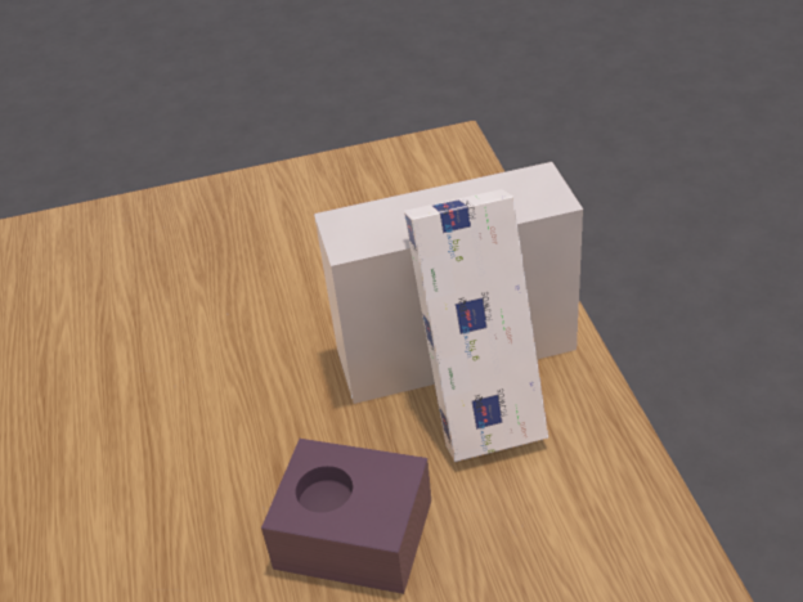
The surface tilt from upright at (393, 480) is 90 deg.
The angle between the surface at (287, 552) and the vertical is 0 deg.
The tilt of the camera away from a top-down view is 48 deg.
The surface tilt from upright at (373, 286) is 0 deg.
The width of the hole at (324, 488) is 29 millimeters.
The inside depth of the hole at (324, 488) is 11 millimeters.
